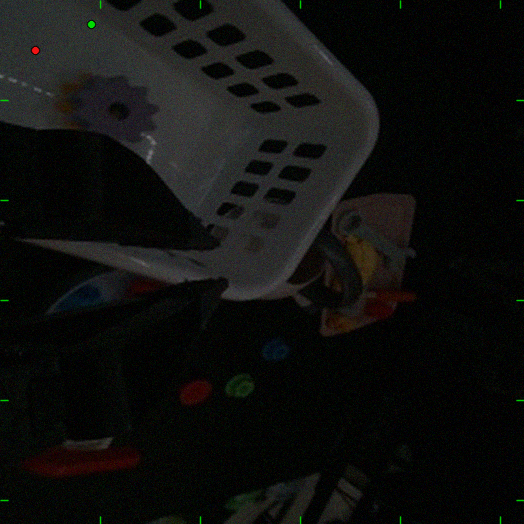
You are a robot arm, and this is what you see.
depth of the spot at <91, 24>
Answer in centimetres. About 28.6 cm
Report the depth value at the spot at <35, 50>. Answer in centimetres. About 27.3 cm
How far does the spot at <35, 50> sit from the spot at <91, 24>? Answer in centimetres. About 4.4 cm
